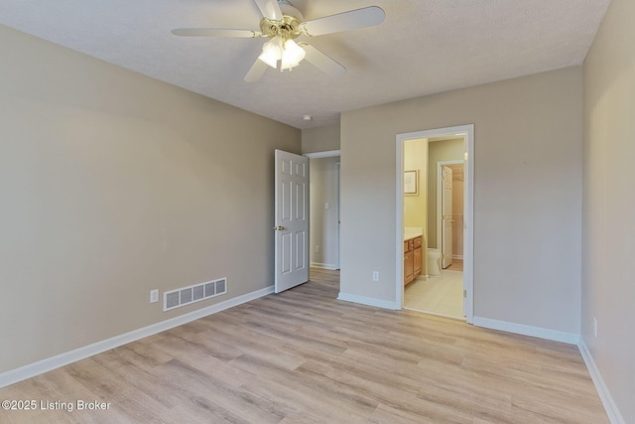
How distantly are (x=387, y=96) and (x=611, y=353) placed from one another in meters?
2.82

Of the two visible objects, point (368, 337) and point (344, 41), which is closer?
point (344, 41)

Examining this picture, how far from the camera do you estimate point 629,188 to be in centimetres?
151

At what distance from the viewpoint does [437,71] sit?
2.74m

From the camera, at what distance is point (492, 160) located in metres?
3.00

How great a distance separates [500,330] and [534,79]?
7.83 ft

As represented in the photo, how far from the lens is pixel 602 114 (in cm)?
200

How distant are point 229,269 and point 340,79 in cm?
248

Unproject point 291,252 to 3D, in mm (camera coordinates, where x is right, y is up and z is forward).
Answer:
(-388, -600, 4461)

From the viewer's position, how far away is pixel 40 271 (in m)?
2.22

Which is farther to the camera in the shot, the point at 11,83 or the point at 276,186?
the point at 276,186

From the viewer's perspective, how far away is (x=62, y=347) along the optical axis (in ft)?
7.64

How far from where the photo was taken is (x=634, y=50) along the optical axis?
1.47 metres

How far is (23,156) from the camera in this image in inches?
84.2

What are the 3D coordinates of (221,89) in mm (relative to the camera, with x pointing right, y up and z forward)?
(-998, 1273, 3152)

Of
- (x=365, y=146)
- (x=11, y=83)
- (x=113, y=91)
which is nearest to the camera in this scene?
(x=11, y=83)

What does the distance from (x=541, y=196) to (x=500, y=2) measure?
1.76 m

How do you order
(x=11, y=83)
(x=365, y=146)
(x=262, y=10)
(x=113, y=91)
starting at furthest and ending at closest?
(x=365, y=146)
(x=113, y=91)
(x=11, y=83)
(x=262, y=10)

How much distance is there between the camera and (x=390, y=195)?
359 centimetres

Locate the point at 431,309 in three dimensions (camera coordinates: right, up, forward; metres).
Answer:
(1.33, -1.14, 3.54)

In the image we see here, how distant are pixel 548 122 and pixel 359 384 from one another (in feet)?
9.10

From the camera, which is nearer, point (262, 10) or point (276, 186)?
point (262, 10)

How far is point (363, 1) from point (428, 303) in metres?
3.27
